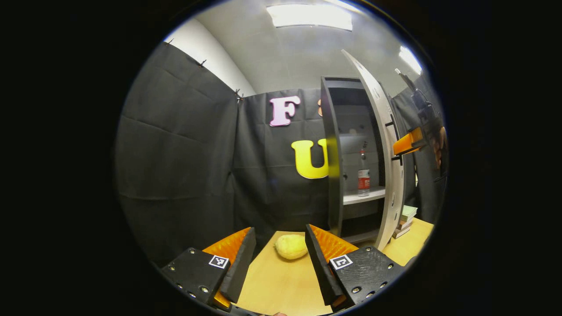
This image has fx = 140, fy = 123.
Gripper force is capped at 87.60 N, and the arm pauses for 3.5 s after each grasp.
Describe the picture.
A fisheye view shows two black and orange gripper fingers near a yellow object on a light wooden surface, with an open cabinet holding a bottle and large letters on a black backdrop.
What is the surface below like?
It is a light, wood-coloured surface.
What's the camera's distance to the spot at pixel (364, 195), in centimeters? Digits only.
49.0
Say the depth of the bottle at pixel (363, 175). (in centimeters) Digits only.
50.8
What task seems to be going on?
The gripper seems to be approaching a yellow object, perhaps to pick it up.
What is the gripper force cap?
87.60 N
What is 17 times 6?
102
